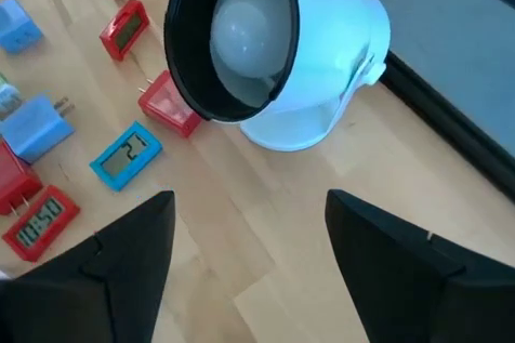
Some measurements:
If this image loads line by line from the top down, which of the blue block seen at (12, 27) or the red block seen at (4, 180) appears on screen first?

The blue block

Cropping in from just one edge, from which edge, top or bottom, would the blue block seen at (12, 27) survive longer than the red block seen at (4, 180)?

Bottom

